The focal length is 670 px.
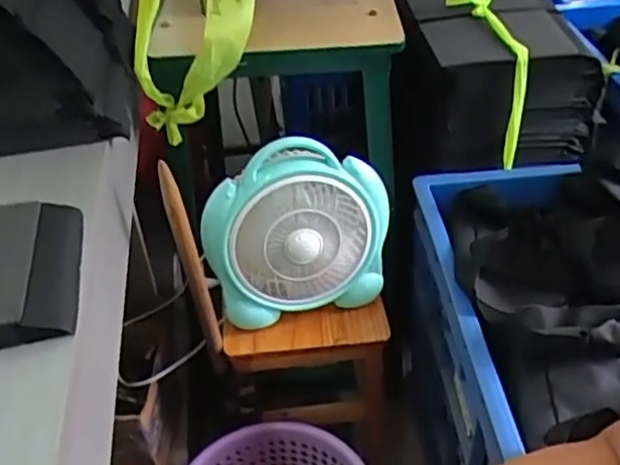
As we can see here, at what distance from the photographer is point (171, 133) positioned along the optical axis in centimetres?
93.9

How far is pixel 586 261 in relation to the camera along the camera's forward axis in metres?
0.853

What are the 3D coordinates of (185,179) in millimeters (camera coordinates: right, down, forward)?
(-189, -80, 1015)

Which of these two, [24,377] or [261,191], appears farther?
[261,191]

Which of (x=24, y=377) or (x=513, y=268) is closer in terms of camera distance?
(x=24, y=377)

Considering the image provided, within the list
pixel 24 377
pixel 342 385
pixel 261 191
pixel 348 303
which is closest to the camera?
pixel 24 377

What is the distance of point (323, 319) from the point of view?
0.905 metres

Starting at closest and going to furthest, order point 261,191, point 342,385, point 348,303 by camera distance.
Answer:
point 261,191
point 348,303
point 342,385

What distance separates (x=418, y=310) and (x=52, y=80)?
2.611 ft

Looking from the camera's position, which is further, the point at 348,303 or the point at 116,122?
the point at 348,303

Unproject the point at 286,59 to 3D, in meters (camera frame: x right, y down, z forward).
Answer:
(-0.030, -0.219, 0.851)

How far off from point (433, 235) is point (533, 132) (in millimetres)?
301

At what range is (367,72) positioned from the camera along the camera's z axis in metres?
0.884

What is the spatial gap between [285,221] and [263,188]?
52mm

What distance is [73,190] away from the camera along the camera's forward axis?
28.46 inches

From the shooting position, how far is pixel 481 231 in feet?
3.024

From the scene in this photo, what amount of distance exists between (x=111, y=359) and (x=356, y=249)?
1.391 ft

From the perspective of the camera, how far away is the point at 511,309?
849mm

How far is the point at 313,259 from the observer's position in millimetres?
853

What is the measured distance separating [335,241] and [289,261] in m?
0.071

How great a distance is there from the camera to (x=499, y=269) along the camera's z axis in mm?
857

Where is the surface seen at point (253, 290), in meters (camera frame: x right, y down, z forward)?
(-0.074, 0.075, 0.866)

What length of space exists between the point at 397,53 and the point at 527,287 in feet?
1.123
